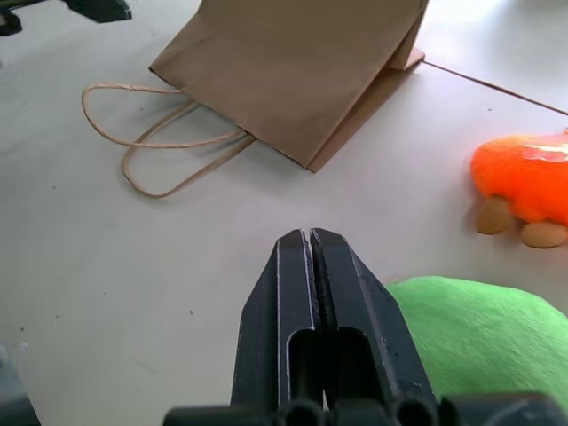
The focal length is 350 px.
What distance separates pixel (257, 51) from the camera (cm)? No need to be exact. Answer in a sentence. The distance from the camera to pixel (257, 51) is 30 cm.
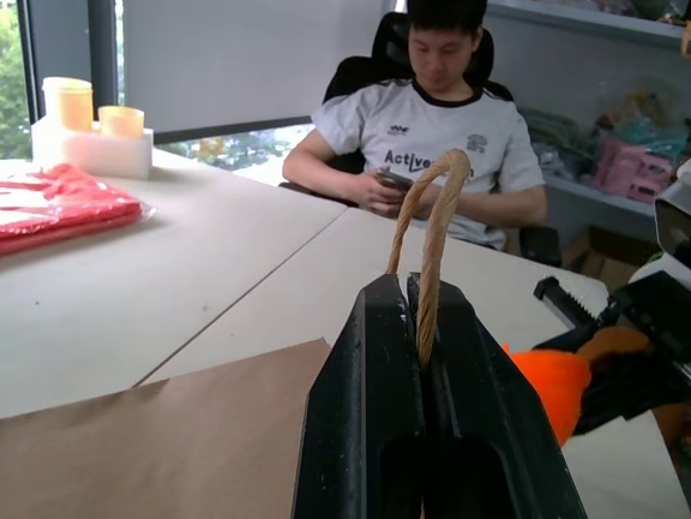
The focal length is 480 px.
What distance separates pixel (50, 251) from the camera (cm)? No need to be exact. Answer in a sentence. The distance from the camera to pixel (50, 251) is 47 cm.
